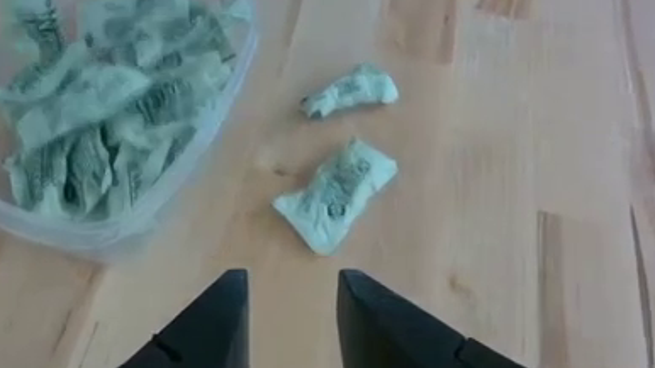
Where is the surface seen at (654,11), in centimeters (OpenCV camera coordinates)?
(19.0, -10.2, 35.8)

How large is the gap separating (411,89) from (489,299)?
11.5 cm

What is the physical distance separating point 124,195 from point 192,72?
0.058m

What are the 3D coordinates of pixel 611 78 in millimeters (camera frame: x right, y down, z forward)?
(150, -56, 321)

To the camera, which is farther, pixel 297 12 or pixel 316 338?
pixel 297 12

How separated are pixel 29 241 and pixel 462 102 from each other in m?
0.217

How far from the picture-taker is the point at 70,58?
0.222 meters

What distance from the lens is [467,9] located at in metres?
0.336

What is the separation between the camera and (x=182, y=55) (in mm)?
231

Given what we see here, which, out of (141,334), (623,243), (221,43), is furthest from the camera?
(623,243)

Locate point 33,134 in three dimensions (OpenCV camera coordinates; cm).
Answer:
(-11.5, -2.0, 20.3)

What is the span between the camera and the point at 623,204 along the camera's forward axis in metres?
0.276

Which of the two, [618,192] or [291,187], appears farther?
[618,192]

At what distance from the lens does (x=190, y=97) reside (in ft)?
0.722

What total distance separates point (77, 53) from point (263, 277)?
0.124 m

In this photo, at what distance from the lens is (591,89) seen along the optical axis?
0.315m

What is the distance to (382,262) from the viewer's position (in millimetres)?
239

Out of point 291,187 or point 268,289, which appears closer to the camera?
point 268,289

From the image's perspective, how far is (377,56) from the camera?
304 millimetres

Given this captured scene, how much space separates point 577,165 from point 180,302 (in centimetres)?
19.9

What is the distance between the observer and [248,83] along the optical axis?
280 millimetres

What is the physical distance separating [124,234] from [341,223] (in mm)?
91

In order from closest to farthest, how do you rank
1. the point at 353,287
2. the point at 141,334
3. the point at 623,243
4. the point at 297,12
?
the point at 353,287 → the point at 141,334 → the point at 623,243 → the point at 297,12
